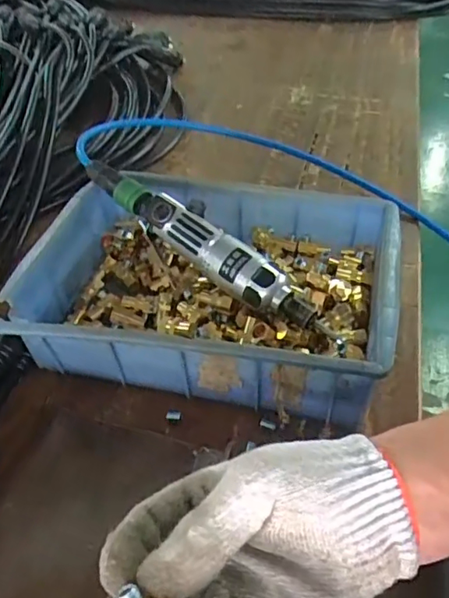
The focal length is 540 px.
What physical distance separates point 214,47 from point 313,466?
898 mm

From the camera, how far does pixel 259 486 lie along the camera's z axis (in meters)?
0.248

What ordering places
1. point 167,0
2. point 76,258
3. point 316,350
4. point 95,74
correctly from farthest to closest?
point 167,0 > point 95,74 > point 76,258 > point 316,350

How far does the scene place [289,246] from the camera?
20.57 inches

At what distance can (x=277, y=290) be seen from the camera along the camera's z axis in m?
0.429

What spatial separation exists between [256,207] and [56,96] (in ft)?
1.169

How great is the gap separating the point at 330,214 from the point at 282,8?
79.7 centimetres

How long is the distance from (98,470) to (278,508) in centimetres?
18.4

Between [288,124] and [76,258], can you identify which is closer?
[76,258]

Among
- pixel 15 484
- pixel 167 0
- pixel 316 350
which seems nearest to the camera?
pixel 15 484

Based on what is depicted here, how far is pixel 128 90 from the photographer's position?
79.8cm

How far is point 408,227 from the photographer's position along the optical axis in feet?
1.956

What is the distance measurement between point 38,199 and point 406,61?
0.677 metres

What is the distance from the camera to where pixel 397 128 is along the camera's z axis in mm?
719

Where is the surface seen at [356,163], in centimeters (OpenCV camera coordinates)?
(17.2, -17.6, 70.1)

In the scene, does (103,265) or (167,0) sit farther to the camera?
(167,0)

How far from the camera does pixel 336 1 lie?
1107 millimetres

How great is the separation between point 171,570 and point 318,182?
0.532 metres

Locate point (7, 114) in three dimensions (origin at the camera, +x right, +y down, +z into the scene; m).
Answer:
(-0.278, -0.236, 0.692)

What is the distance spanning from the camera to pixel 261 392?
41.4 cm

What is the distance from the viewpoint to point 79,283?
1.655 feet

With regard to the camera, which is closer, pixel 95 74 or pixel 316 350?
pixel 316 350

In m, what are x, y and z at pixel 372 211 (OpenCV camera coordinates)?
(0.135, -0.080, 0.492)
